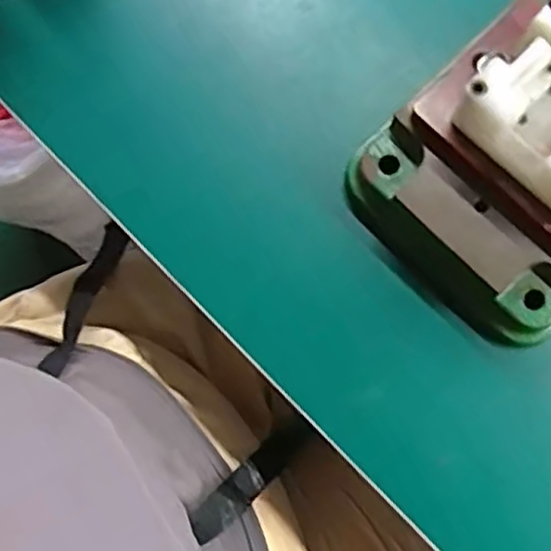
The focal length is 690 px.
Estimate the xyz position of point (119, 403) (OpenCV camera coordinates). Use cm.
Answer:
(-10.3, 8.5, 46.3)

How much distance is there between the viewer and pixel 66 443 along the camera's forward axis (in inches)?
11.55

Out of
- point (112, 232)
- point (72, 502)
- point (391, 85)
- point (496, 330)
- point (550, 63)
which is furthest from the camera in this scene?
point (112, 232)

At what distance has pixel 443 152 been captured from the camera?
0.399 metres

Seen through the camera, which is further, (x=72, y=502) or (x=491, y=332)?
(x=491, y=332)

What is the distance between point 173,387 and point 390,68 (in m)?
0.277

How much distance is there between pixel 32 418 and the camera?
288 millimetres

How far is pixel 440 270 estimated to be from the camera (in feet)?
1.364

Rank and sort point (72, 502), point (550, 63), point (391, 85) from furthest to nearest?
point (391, 85), point (550, 63), point (72, 502)

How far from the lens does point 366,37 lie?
473mm

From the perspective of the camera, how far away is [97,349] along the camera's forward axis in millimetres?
505

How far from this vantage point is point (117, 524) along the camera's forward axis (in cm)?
28.7

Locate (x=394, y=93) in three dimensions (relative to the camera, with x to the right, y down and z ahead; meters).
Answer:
(0.082, -0.125, 0.473)

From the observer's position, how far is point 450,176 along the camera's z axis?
0.400 meters

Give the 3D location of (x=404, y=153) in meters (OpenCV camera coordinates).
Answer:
(0.078, -0.073, 0.415)

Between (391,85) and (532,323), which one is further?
(391,85)

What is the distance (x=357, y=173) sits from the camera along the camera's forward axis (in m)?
0.430

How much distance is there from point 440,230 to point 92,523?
24.4 centimetres

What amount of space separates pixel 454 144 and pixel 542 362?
5.76 inches

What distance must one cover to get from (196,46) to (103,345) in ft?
0.722

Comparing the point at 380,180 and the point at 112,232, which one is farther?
the point at 112,232

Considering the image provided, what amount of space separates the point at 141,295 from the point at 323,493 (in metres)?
0.219

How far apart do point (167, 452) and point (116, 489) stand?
0.154 meters
